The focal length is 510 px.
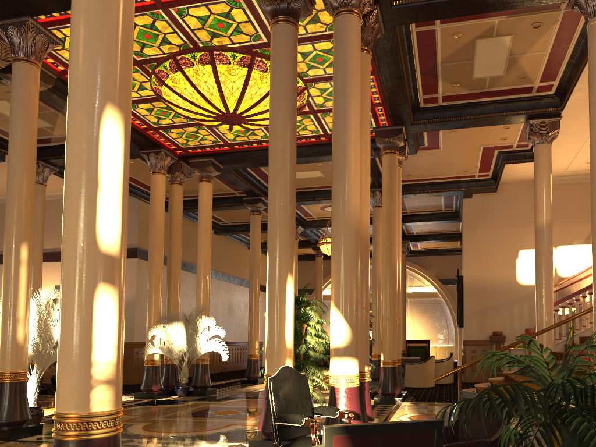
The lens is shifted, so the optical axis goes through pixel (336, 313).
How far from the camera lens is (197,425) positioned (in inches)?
313

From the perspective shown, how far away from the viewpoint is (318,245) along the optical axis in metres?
18.5

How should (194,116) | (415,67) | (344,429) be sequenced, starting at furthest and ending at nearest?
(194,116) → (415,67) → (344,429)

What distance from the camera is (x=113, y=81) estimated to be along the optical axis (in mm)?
2965

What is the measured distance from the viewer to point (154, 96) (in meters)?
10.0

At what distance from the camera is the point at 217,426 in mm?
7901

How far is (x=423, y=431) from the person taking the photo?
2551 mm

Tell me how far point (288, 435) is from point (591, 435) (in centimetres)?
286

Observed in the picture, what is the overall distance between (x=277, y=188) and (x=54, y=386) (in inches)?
499

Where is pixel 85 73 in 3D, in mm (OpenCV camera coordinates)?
(-1467, -1379, 2908)

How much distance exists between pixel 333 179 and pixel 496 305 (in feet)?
36.5

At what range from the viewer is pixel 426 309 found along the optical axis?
27391 mm

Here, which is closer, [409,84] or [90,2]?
[90,2]

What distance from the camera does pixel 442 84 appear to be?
379 inches

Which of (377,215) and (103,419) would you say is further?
(377,215)

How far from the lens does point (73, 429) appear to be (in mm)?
2793

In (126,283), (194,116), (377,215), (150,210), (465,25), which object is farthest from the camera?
(126,283)

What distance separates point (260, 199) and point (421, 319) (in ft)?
46.1

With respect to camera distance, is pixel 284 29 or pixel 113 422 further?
pixel 284 29

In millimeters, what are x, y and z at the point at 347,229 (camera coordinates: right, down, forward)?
(105, -1006, 6057)

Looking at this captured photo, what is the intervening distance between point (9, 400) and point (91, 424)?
5228mm

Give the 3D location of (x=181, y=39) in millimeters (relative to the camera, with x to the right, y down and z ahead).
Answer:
(-2571, -4413, 8139)

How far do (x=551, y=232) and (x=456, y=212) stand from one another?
8928 millimetres
